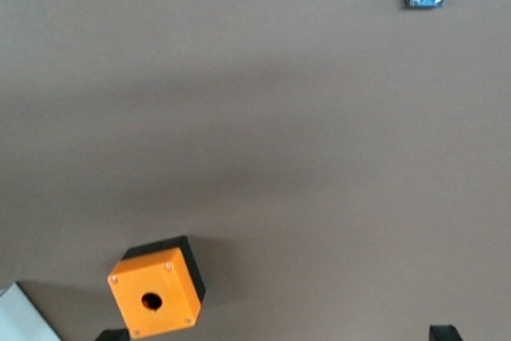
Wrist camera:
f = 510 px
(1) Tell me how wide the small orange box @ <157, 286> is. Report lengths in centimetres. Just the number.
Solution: 8.8
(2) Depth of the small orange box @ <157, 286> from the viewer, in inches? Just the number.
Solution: 20.3
